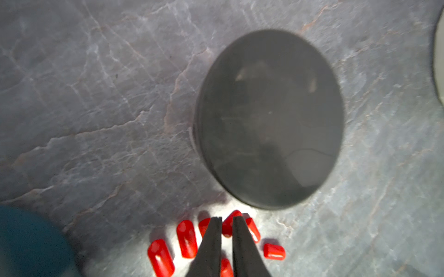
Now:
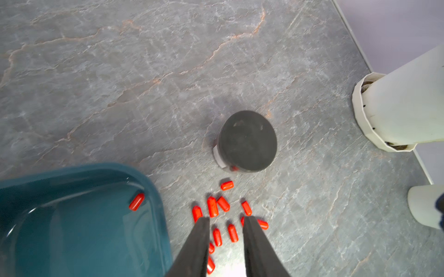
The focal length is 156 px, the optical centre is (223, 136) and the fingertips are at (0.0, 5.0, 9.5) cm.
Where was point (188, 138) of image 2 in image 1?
[133, 103]
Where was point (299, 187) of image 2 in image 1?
[336, 185]
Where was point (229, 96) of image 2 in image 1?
[226, 8]
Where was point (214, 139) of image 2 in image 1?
[192, 106]
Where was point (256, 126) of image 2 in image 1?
[301, 80]
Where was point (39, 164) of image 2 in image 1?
out of view
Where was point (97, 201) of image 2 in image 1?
out of view
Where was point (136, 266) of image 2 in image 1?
out of view
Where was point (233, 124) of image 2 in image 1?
[235, 76]
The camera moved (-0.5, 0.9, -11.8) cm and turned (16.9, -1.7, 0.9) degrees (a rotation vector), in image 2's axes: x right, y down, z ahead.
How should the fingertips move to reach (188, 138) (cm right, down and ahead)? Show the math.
In image 1: (133, 103)
Lens distortion: small
With the camera's turn undone = (133, 103) rotated by (-16.9, 1.7, -0.9) degrees = (140, 151)
Parallax in x = 140 − 188 = -48 px
Pixels from centre = 140 − 223 = -83 px
Depth = (focal length × move right − pixels from centre × move ahead) ÷ parallax = (156 × (-0.5) − (-83) × (-11.8)) ÷ (-48) = (-78 − 979.4) ÷ (-48) = -1057.4 ÷ (-48) = 22.0 cm
Right of the camera = (x − centre x) × depth ÷ focal length = (188 − 223) × 22.0 ÷ 156 = -4.9 cm
Down from the camera = (y − centre y) × depth ÷ focal length = (138 − 136) × 22.0 ÷ 156 = 0.3 cm
Offset = (right, down, depth) − fingertips = (-4.9, 0.3, 22.0) − (0.0, 5.0, 9.5) = (-4.9, -4.7, 12.5) cm
Is that point where the fingertips would close? no
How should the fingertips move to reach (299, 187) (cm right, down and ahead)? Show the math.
In image 1: (336, 185)
Lens distortion: small
With the camera's turn undone = (336, 185) rotated by (-16.9, 1.7, -0.9) degrees = (363, 242)
Parallax in x = 363 − 299 = 64 px
Pixels from centre = 363 − 223 = 140 px
Depth = (focal length × move right − pixels from centre × move ahead) ÷ parallax = (156 × (-0.5) − 140 × (-11.8)) ÷ 64 = (-78 − (-1652)) ÷ 64 = 1574 ÷ 64 = 24.6 cm
Right of the camera ≈ 11.9 cm
Down from the camera ≈ 7.4 cm
Offset = (right, down, depth) − fingertips = (11.9, 7.4, 24.6) − (0.0, 5.0, 9.5) = (11.9, 2.4, 15.1) cm
Is that point where the fingertips would close? no
